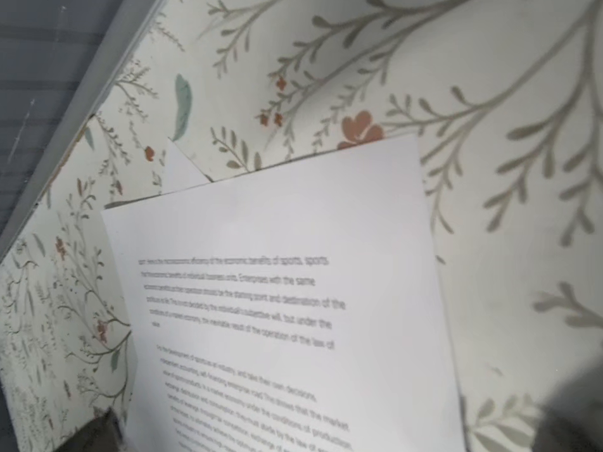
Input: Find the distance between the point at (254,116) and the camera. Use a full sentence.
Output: The point at (254,116) appears at a camera distance of 14.3cm.
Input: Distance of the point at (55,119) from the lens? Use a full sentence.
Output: In camera coordinates, the point at (55,119) has a depth of 34.6cm.
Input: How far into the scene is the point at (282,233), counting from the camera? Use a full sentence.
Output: The point at (282,233) is at a depth of 14.6cm.
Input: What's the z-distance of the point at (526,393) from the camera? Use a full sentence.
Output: In this image, the depth of the point at (526,393) is roughly 9.5cm.
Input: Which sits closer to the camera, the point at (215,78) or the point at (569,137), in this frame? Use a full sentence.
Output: Comparing how far the point at (215,78) and the point at (569,137) are from the camera, the nearer is the point at (569,137).
